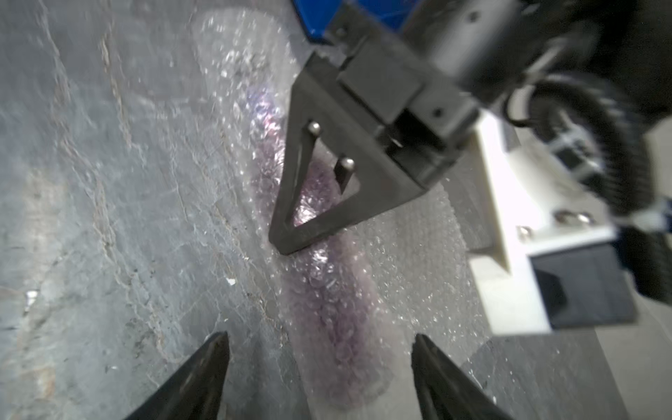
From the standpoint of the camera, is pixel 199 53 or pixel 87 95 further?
pixel 199 53

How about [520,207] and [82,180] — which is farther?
[82,180]

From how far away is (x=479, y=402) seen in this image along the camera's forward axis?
6.4 centimetres

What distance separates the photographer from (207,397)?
0.072 meters

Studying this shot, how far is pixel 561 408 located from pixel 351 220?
0.423 metres

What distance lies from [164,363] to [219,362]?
0.254 feet

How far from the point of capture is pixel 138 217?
0.461 ft

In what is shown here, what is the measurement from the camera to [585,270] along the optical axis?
83 millimetres

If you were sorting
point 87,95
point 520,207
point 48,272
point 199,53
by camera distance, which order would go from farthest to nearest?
point 199,53, point 87,95, point 48,272, point 520,207

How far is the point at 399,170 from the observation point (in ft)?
0.279

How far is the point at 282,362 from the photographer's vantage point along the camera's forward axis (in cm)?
15.8

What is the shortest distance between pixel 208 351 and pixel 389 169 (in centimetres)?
8.5

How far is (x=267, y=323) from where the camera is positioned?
6.27 inches

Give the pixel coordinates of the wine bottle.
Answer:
[328, 301]

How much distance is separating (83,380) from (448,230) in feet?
1.037

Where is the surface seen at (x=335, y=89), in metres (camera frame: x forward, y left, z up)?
(0.088, -0.004, 0.042)

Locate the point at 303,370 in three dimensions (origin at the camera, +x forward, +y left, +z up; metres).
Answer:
(0.162, 0.015, -0.103)

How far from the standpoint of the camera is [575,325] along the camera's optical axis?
0.276 feet
